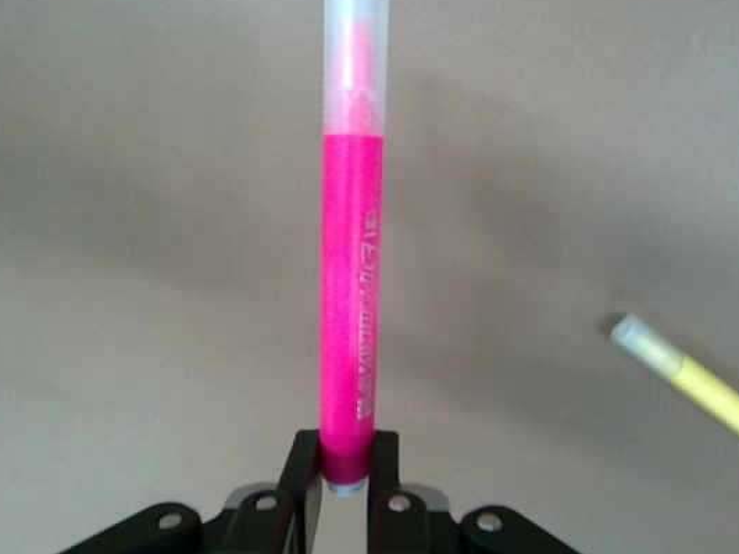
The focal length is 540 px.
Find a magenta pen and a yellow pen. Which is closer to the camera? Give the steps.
Magenta pen: pixel (349, 233), depth ~ 12.9 cm
Yellow pen: pixel (711, 393), depth ~ 27.4 cm
Comparison: 12.9 < 27.4
Closer: magenta pen
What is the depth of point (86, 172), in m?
0.270
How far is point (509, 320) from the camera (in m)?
0.279
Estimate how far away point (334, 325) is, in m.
0.136
